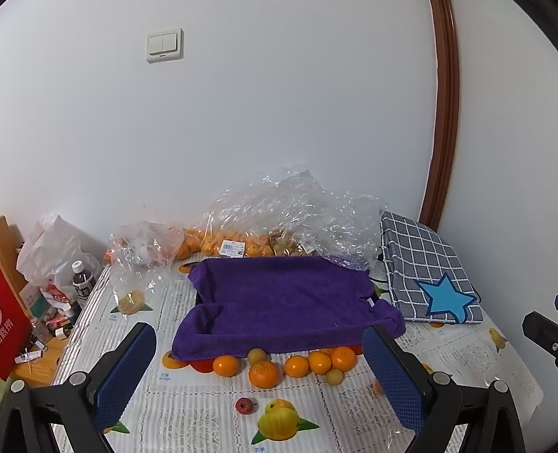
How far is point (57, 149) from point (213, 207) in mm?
503

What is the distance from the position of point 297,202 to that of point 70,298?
64.6cm

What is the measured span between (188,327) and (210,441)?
175mm

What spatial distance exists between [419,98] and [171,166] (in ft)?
2.44

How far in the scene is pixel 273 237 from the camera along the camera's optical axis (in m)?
0.61

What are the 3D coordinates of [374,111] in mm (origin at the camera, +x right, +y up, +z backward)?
(269, 325, -612)

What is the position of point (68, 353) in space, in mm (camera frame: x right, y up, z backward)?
(-358, -207, -268)

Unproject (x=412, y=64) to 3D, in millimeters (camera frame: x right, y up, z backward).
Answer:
(411, 501, -559)

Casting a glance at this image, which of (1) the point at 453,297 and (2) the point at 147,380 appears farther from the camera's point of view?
(1) the point at 453,297

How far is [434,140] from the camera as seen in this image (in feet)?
2.21

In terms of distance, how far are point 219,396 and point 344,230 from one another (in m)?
0.43

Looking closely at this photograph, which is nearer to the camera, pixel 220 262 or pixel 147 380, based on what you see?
pixel 147 380

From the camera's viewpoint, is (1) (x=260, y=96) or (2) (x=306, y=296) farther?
(1) (x=260, y=96)

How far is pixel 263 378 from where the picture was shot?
282mm

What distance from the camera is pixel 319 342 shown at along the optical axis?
1.172ft

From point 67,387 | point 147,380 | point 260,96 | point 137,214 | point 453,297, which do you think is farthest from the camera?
point 137,214

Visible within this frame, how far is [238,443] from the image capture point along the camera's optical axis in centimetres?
21.0

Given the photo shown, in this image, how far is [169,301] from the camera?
0.43m

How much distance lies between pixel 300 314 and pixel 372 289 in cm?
15.1

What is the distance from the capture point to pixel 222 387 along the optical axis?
28.5 cm

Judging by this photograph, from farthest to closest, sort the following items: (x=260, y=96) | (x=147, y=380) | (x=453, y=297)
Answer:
(x=260, y=96)
(x=453, y=297)
(x=147, y=380)

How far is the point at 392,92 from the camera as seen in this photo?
0.59 metres

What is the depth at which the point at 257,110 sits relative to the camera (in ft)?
1.85
